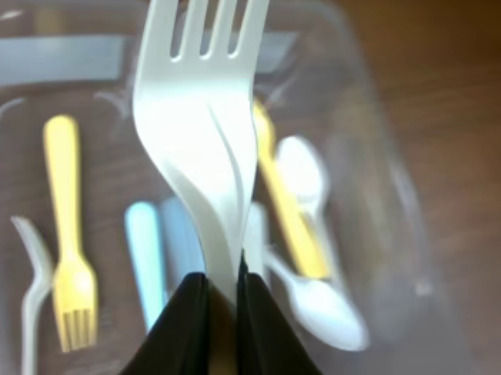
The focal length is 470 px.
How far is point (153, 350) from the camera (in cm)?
6.3
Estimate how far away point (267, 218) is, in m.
0.356
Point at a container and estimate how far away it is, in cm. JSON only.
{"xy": [32, 53], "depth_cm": 31.4}
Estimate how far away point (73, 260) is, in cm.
31.1
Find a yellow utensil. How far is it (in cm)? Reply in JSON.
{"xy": [73, 278], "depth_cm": 30.6}
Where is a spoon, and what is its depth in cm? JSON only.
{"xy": [327, 314], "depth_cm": 33.1}
